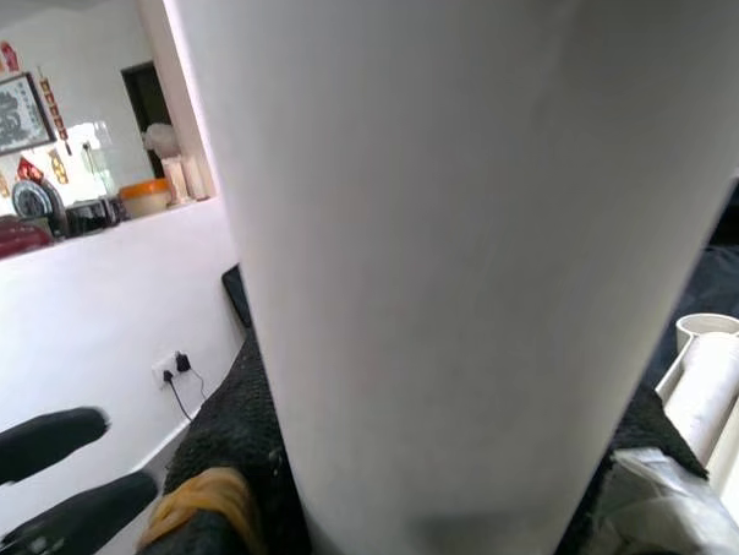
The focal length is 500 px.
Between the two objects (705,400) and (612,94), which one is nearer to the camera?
(612,94)

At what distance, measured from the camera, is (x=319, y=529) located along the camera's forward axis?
0.062 metres

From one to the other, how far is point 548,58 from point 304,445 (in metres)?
0.049

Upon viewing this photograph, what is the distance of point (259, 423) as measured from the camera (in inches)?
2.48

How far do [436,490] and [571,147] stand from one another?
0.041 meters

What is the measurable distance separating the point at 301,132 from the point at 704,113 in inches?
1.40

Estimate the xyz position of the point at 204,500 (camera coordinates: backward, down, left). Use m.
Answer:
(-0.060, 0.027, 0.020)

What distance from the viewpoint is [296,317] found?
0.056 m

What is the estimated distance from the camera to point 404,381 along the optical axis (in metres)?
0.055

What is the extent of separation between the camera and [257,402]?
0.215 ft

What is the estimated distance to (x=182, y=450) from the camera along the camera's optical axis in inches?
2.52

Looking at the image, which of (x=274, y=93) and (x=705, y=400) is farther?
(x=705, y=400)

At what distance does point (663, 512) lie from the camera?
2.42 inches

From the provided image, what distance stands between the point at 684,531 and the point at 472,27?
62 millimetres

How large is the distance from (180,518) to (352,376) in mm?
28

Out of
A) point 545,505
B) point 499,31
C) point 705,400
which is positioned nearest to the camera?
point 499,31

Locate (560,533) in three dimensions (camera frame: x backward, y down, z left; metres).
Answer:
(-0.064, 0.033, -0.025)

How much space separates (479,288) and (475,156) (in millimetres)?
13

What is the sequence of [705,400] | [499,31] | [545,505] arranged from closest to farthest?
[499,31]
[545,505]
[705,400]

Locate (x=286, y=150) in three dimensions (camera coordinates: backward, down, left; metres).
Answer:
(-0.047, -0.012, 0.008)

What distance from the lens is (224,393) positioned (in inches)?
2.71

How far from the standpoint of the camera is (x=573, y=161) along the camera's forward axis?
43 millimetres

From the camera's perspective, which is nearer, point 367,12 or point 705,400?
point 367,12
